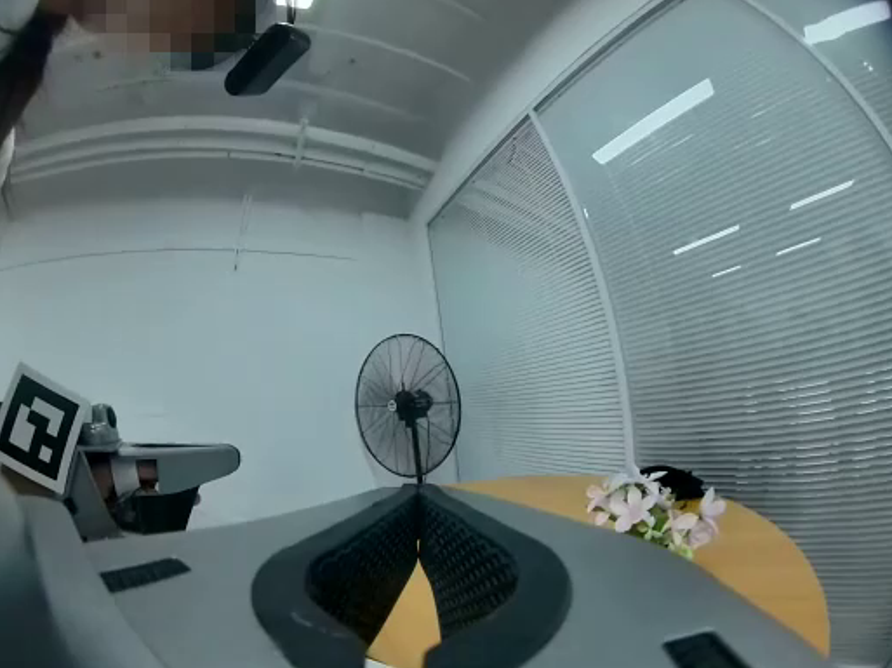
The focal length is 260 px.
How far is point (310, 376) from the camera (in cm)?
162.2
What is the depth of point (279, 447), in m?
1.44
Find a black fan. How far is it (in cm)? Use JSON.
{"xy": [407, 397], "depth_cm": 145.1}
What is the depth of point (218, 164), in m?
1.63
